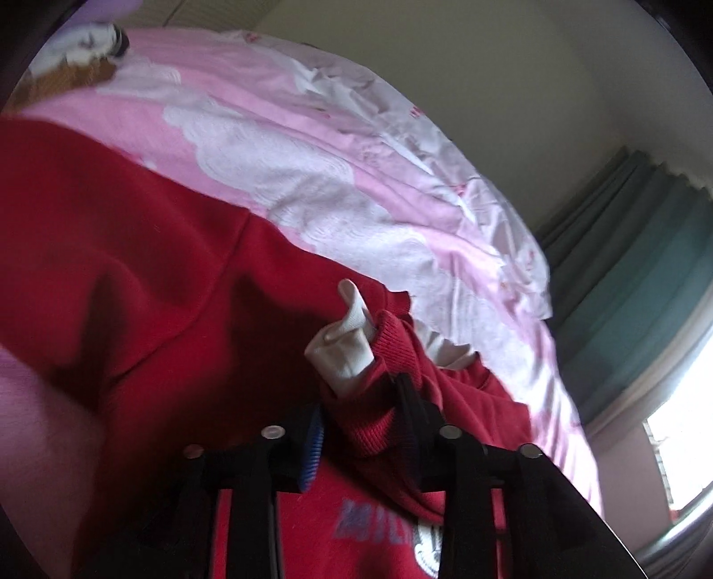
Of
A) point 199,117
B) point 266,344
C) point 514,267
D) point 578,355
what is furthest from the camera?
point 578,355

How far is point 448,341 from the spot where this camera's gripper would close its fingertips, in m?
0.150

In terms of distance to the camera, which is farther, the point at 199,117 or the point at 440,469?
the point at 199,117

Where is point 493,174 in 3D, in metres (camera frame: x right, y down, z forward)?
(1.089, -1.063, 1.897)

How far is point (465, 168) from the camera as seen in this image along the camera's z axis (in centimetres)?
65.2

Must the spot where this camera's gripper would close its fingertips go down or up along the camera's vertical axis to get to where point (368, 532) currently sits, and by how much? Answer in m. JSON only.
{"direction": "down", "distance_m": 0.065}

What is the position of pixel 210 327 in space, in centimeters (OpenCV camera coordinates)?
(-6.5, 1.0, 10.5)

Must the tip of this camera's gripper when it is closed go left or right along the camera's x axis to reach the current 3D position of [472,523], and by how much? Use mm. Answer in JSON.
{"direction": "right", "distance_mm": 23}

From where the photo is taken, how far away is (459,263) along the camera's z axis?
371 millimetres

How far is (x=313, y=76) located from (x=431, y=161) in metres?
0.355

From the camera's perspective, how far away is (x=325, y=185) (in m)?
0.257

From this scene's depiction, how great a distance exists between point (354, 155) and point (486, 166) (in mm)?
2019

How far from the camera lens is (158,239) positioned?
0.312ft

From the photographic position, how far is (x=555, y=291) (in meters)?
1.659

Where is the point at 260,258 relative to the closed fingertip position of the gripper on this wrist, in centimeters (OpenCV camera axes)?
(-5.7, -6.1, 1.4)

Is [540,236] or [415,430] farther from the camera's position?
[540,236]

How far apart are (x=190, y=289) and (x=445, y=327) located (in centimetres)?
24.0

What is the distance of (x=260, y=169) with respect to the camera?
21.7 centimetres

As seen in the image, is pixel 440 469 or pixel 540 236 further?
pixel 540 236

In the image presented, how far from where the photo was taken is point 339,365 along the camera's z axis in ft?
0.347

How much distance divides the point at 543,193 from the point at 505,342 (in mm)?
2389

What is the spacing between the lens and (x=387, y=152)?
44.3cm

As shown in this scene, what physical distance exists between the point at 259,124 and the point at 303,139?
0.057 metres

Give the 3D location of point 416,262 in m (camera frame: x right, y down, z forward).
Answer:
(0.063, -0.047, 0.304)

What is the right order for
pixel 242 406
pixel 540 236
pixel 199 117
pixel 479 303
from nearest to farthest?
pixel 242 406 → pixel 199 117 → pixel 479 303 → pixel 540 236

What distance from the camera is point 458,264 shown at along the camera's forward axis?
1.209ft

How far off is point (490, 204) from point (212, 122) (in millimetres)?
717
